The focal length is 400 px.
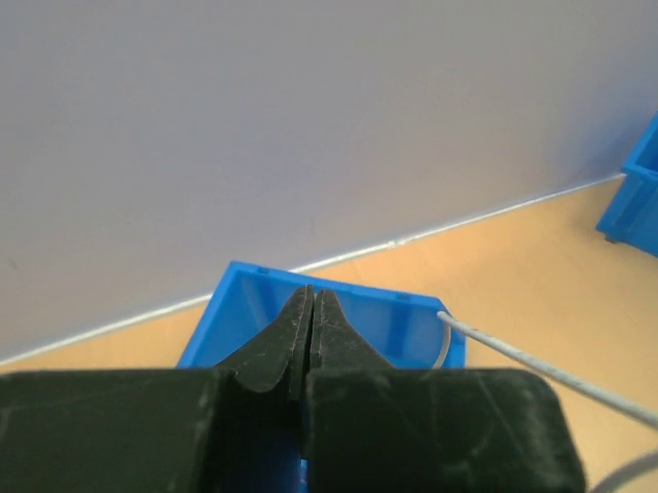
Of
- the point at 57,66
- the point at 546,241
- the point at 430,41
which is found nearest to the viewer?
the point at 57,66

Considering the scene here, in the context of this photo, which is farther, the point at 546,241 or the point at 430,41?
the point at 546,241

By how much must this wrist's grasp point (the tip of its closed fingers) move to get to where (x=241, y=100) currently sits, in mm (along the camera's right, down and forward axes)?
(-72, -147, 195)

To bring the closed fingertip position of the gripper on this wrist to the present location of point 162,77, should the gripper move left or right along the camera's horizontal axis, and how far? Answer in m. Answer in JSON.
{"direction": "left", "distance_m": 0.126}

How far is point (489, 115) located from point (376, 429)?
1.593ft

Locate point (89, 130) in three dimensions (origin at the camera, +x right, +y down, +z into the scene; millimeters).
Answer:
(-195, -98, 321)

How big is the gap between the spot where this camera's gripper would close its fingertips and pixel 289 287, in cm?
23.9

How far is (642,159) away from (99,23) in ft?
1.92

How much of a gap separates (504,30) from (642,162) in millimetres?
274

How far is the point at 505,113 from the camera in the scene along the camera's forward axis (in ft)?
1.50

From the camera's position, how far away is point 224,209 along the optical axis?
423mm

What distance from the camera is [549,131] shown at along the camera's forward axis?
504 mm

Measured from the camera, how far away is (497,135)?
1.565 ft

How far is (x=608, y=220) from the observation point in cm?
52.2

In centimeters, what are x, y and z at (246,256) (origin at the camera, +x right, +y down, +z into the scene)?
(-10.3, 0.5, 48.5)

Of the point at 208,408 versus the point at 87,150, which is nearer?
the point at 208,408

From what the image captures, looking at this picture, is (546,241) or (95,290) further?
(546,241)

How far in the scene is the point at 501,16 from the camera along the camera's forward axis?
0.37 metres

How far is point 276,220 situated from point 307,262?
91mm

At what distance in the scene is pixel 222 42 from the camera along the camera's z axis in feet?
1.01

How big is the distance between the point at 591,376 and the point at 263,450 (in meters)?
0.47

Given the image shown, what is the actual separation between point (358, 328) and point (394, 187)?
0.584 ft

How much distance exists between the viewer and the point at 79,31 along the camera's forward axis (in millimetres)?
272

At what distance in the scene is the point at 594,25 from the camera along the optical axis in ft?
1.34

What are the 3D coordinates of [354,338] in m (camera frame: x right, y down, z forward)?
(0.005, 0.021, 0.096)

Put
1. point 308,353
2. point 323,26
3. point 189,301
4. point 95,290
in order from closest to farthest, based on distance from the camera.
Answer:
point 308,353
point 323,26
point 95,290
point 189,301

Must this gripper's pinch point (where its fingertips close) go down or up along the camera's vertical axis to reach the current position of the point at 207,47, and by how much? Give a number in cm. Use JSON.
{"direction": "up", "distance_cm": 17.3}
